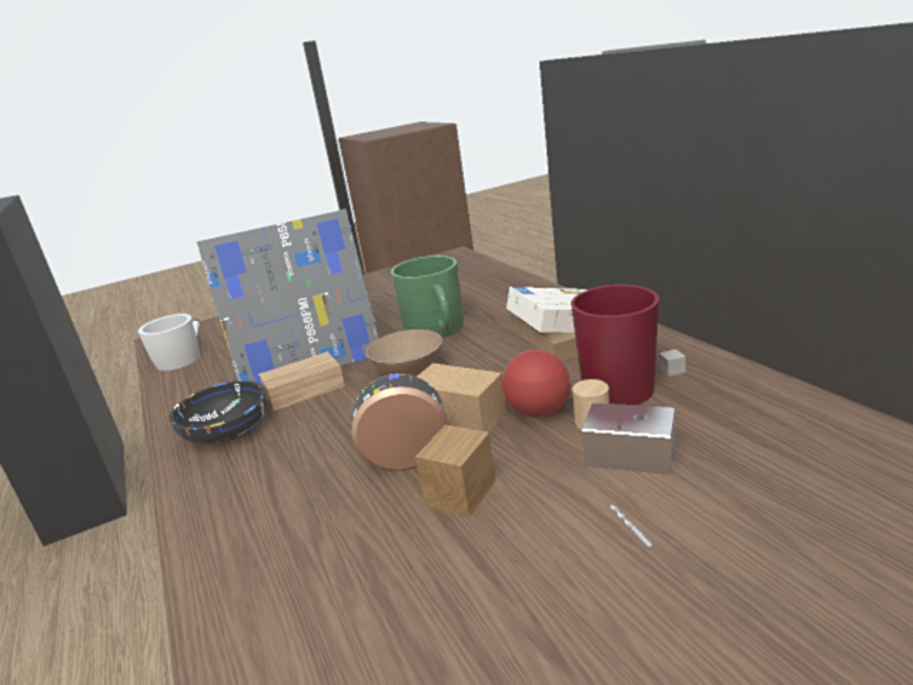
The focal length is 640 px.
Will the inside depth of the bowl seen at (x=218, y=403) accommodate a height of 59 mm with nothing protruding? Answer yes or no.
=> no
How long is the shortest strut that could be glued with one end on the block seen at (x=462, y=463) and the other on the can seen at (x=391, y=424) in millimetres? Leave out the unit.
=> 13
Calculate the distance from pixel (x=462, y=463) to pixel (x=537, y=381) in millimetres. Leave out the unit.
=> 135
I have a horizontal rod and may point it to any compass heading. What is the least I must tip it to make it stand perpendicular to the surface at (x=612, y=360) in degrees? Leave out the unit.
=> 4
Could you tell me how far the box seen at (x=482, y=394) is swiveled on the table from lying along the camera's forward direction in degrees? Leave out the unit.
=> 56
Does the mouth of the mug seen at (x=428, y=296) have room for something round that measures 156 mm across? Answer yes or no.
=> no
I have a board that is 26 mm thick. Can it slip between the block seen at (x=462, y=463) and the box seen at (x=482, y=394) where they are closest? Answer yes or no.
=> yes
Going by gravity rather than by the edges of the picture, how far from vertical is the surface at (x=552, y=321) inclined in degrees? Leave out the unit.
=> 0
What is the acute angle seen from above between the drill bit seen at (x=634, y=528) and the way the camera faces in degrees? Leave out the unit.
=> 15
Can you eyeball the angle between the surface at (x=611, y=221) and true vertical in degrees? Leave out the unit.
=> 0
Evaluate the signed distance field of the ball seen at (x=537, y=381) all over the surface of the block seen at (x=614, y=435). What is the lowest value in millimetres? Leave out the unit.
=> 38
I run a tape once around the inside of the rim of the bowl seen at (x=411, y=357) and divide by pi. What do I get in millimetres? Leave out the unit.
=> 88
